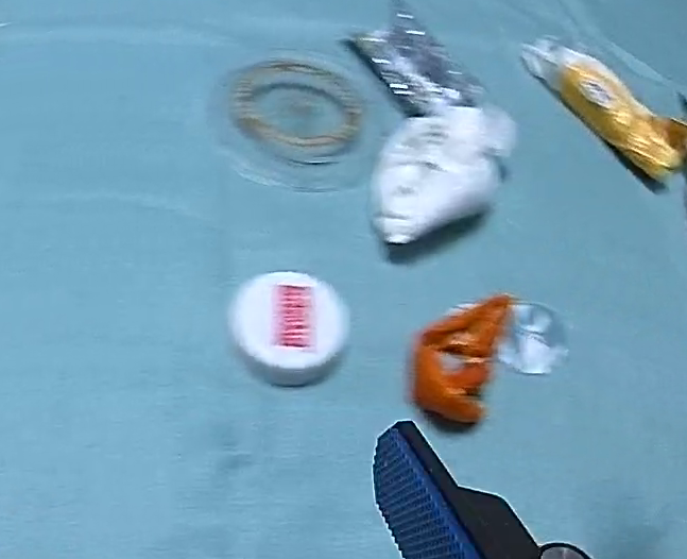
**Question:** Is it the case that the point at 313,52 is closer to the camera than the point at 122,103? Yes or no?
**Answer:** No.

**Question:** Judging from the image, how far is the point at 122,103 from the point at 281,443?
**Answer:** About 17.2 centimeters.

**Question:** Is the point at 281,443 or is the point at 149,153 the farther one from the camera?
**Answer:** The point at 149,153.

**Question:** I want to know how far the point at 593,75 is from the point at 576,151.
**Answer:** About 4.8 centimeters.

**Question:** More than 8.6 centimeters between the camera and the point at 124,449? Yes or no?
**Answer:** Yes.

